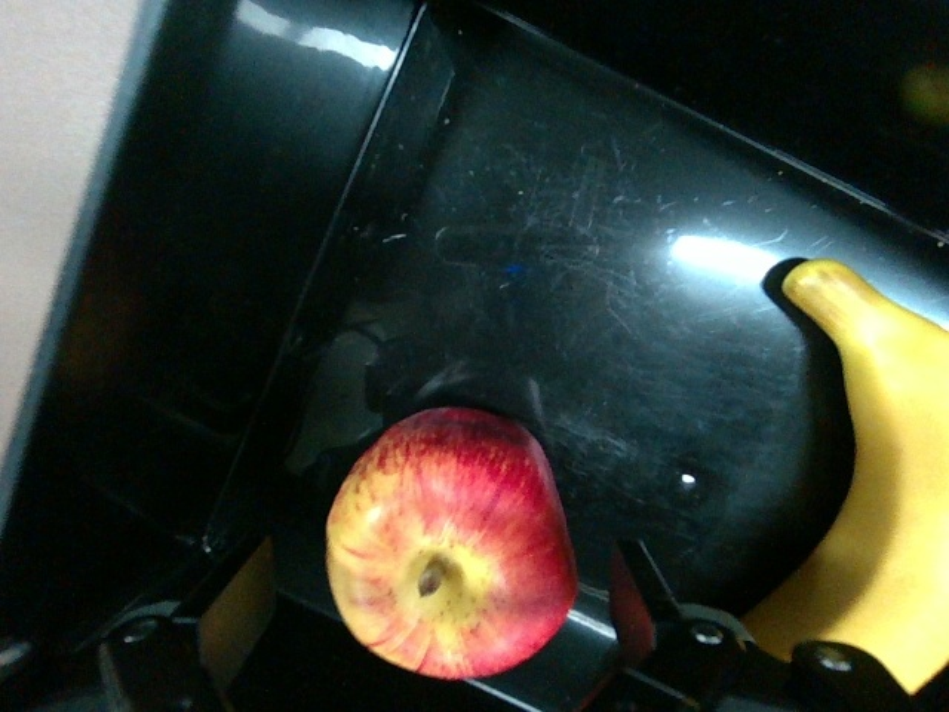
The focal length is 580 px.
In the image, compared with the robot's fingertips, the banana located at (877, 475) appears higher.
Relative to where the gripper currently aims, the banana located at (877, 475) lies 13.2 cm to the right and 2.7 cm up.
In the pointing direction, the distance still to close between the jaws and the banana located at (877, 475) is 1.3 cm.
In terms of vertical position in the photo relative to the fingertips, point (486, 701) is further down.
